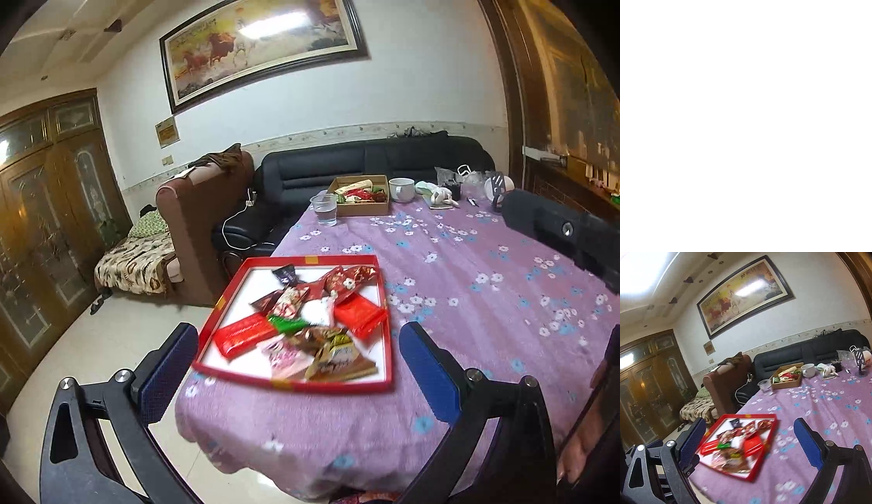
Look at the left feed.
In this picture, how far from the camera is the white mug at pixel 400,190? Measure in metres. Approximately 0.670 metres.
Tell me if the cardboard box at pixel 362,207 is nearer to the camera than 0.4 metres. no
